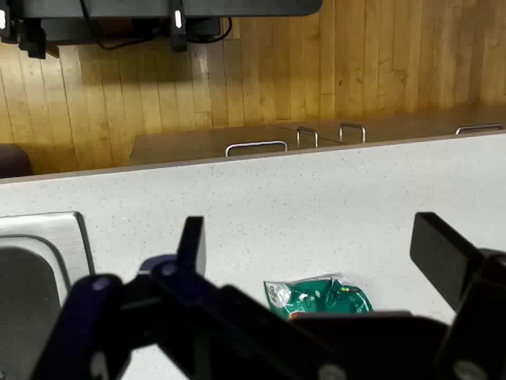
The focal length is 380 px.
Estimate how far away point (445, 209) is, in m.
0.599
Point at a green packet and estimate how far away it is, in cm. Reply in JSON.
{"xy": [318, 294], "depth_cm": 54.6}
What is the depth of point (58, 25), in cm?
100.1
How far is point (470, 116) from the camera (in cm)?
134.8
